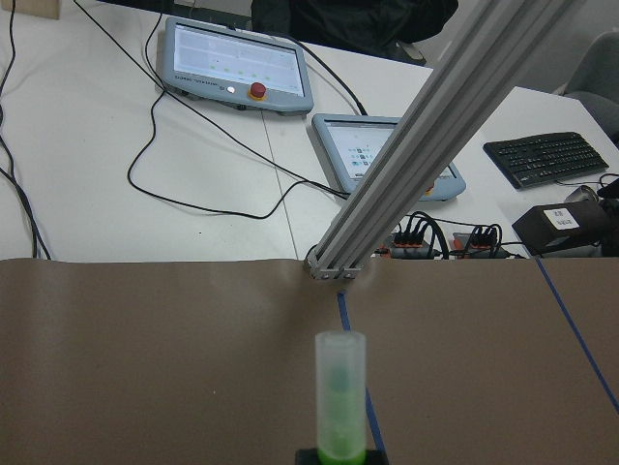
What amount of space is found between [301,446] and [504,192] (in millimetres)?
808

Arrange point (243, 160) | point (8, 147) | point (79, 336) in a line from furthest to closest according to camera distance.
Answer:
point (243, 160) → point (8, 147) → point (79, 336)

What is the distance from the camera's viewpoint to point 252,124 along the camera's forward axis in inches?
34.27

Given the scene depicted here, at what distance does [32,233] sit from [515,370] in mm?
674

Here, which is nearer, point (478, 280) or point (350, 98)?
point (478, 280)

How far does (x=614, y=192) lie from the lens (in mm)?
896

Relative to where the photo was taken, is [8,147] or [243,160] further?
[243,160]

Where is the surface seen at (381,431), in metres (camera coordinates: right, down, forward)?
(0.080, 0.217, 0.496)

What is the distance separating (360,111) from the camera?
40.11 inches

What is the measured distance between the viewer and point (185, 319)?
0.49 m

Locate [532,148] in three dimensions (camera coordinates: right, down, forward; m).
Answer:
(0.586, -0.226, 1.180)

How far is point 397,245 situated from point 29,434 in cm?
57.3

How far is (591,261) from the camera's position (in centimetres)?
82.1

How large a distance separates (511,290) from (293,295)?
14.36 inches

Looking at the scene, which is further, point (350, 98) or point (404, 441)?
point (350, 98)

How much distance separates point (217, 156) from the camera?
791 mm

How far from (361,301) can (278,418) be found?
0.19 m

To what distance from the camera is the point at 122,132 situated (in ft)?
2.45

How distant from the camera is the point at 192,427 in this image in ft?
1.41

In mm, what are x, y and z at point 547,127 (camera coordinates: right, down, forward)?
(700, -314, 1317)

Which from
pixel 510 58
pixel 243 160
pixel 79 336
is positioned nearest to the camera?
pixel 510 58

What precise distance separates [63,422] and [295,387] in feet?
0.73

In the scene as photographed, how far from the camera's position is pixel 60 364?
0.42 m
